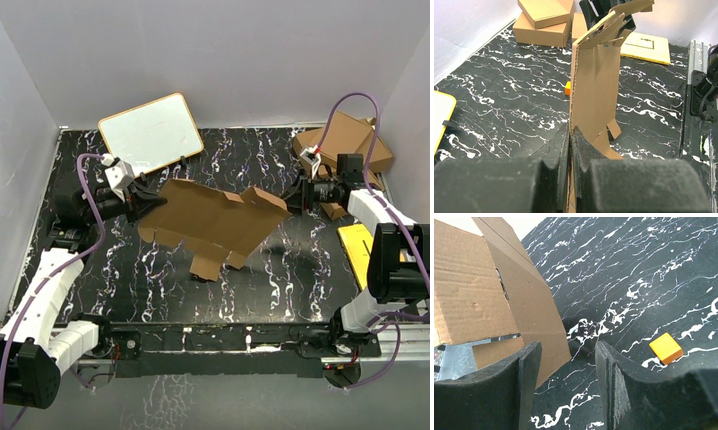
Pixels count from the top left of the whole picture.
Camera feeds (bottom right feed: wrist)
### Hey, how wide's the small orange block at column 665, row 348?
29 mm

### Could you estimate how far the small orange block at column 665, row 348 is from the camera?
226 mm

